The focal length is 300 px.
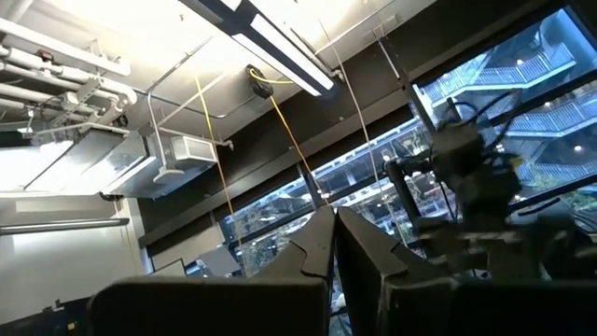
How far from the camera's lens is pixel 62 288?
332.4cm

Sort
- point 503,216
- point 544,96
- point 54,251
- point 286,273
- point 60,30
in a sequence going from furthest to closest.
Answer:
point 54,251
point 544,96
point 60,30
point 503,216
point 286,273

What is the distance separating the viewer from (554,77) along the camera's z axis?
2585mm

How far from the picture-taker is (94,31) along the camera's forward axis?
1.975 metres

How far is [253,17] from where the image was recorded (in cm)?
145.6

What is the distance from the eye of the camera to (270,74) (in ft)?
9.482

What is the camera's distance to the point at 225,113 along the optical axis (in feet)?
10.688

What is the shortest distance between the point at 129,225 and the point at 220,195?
1.481m

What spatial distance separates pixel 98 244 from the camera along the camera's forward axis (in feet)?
12.175

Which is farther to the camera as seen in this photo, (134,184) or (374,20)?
(134,184)

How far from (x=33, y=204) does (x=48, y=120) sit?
1.661 m

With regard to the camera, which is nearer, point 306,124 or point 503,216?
point 503,216

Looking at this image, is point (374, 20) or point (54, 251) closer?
point (374, 20)

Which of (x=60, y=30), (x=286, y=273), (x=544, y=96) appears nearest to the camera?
(x=286, y=273)

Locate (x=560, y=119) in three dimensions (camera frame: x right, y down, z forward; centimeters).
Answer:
(226.8, -46.0, 261.7)

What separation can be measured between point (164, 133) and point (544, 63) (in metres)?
3.649

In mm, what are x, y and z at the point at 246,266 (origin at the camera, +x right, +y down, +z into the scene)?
(-650, 1135, 3605)

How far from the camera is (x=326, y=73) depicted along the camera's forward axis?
2.279m

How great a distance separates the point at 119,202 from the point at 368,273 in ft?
15.391

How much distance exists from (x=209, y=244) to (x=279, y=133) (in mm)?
1626

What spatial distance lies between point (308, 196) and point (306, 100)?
103.9 cm

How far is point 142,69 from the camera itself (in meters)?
2.389

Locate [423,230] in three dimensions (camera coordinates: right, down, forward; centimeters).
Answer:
(17.3, 8.3, 42.8)
